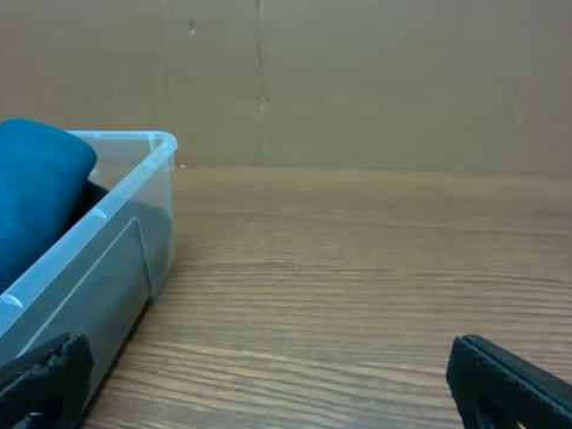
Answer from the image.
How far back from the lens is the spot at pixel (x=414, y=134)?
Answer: ~59.5 centimeters
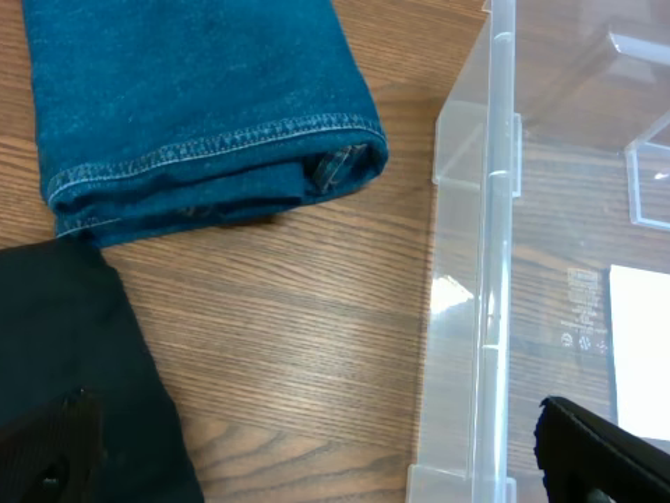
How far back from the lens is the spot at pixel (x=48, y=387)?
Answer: ~23.9 centimeters
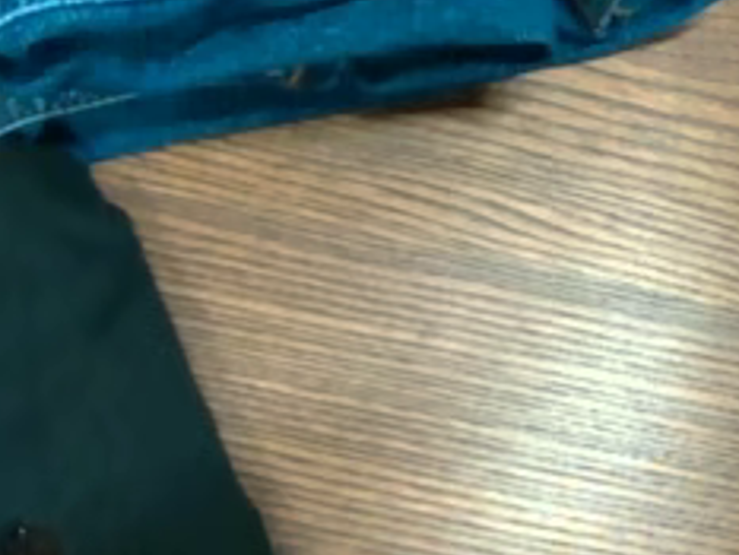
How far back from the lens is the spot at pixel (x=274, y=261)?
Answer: ~31.3 centimeters
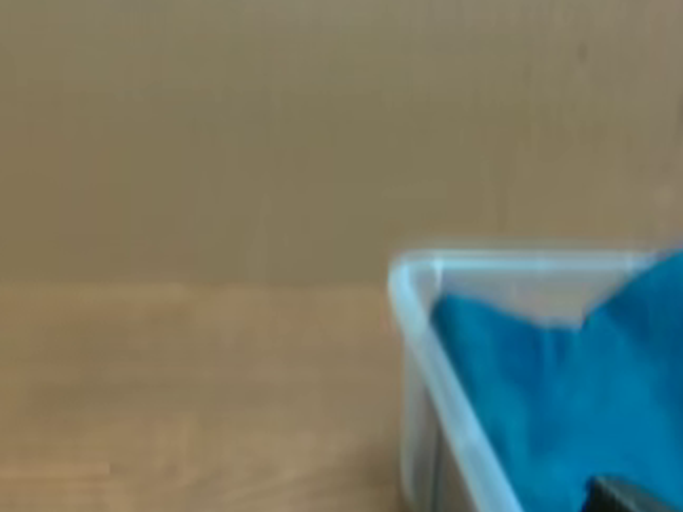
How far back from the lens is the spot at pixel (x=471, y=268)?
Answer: ~38.3 centimeters
